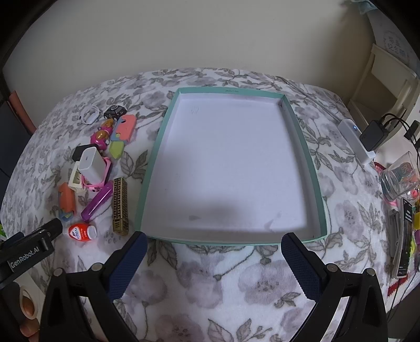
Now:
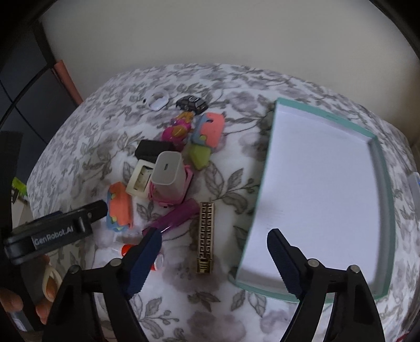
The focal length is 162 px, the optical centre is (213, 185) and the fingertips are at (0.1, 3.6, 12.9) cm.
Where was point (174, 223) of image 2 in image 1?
[100, 201]
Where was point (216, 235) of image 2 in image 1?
[128, 203]
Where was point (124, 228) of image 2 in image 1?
[71, 216]
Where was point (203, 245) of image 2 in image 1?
[116, 209]
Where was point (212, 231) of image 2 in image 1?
[122, 199]
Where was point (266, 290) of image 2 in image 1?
[169, 240]
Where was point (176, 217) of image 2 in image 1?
[100, 196]
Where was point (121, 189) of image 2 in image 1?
[66, 186]
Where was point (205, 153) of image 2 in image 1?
[119, 146]
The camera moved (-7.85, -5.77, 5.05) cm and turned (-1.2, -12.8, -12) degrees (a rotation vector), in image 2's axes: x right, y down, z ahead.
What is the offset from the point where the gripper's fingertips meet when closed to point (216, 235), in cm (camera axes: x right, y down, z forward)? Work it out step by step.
Match in image 1: (128, 203)
Lens distortion: large, but it mostly cancels out here
Without the rotation = (128, 203) rotated by (1.2, 12.8, 12) degrees = (168, 185)
Shift in y = 185 − 235 = -50 px
Pixels from centre = 185 − 185 = 0 px
Depth = (focal length × move down − pixels from centre × move ahead) ÷ shift = (162 × (-5.77) − 0 × 5.05) ÷ (-50) = (-934.74 − 0) ÷ (-50) = -934.74 ÷ (-50) = 18.7 cm
Right of the camera ≈ 0.5 cm
Down from the camera ≈ 5.9 cm
From the fingertips = (right, down, depth) − fingertips = (0.5, 5.9, 18.7) − (0.1, 3.6, 12.9) = (0.4, 2.3, 5.8) cm
Between the fingers? no
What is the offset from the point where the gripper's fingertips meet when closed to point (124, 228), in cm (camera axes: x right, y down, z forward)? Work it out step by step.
Match in image 1: (71, 216)
Lens distortion: too large to triangulate
Depth by eye ≈ 19.2 cm
Right of the camera ≈ -12.1 cm
Down from the camera ≈ 5.9 cm
From the fingertips = (right, down, depth) − fingertips = (-12.1, 5.9, 19.2) − (0.1, 3.6, 12.9) = (-12.2, 2.3, 6.3) cm
Between the fingers? no
